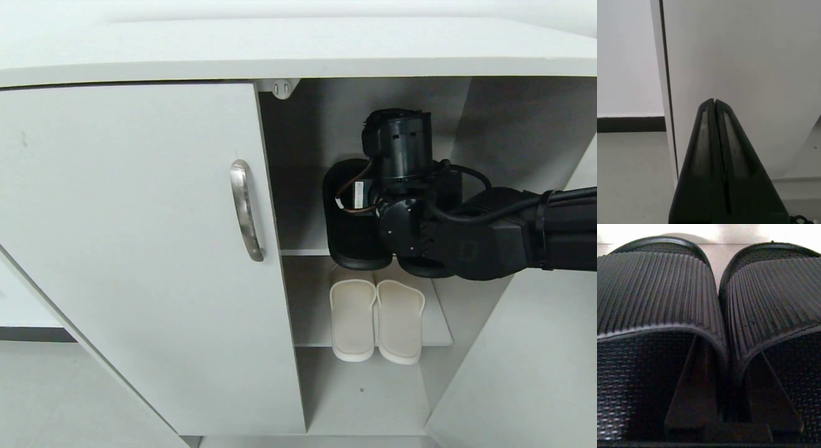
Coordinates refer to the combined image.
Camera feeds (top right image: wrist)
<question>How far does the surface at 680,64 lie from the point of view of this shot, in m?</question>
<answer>0.259 m.</answer>
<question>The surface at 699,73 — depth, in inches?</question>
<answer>10.7 in.</answer>
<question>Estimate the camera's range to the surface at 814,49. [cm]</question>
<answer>27.0 cm.</answer>
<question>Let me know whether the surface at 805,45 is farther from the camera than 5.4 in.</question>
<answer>Yes.</answer>
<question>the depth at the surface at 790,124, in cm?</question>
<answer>36.7 cm.</answer>
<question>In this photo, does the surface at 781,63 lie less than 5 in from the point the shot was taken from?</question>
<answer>No.</answer>
